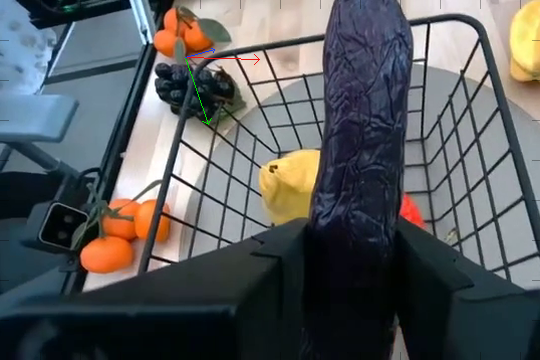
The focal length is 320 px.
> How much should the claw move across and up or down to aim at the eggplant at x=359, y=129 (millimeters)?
1 mm to the right and 37 mm up
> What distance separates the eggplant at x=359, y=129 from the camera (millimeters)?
Around 85 mm
